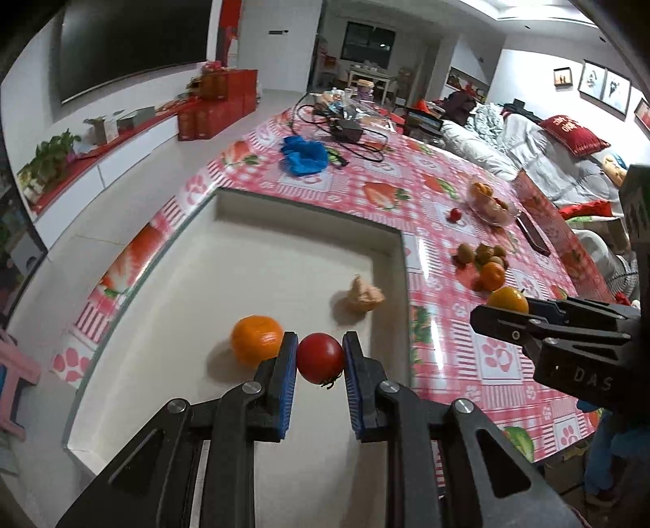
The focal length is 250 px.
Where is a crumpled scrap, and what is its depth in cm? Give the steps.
Location: (363, 295)
Opposite edges: (354, 311), (372, 284)
Apparent size = √((372 - 354)² + (311 - 284)²) = 32 px
Actual size ≈ 2.6 cm
Distance = focal length × actual size / apparent size = 250 × 2.6 / 32 = 20.3 cm
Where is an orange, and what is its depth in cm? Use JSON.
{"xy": [507, 299], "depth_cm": 12.7}
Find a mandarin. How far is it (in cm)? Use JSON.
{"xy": [256, 339], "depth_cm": 14.5}
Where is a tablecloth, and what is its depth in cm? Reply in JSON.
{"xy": [447, 366], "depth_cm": 19.0}
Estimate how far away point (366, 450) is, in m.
0.138
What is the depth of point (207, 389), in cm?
14.8
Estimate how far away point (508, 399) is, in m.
0.170
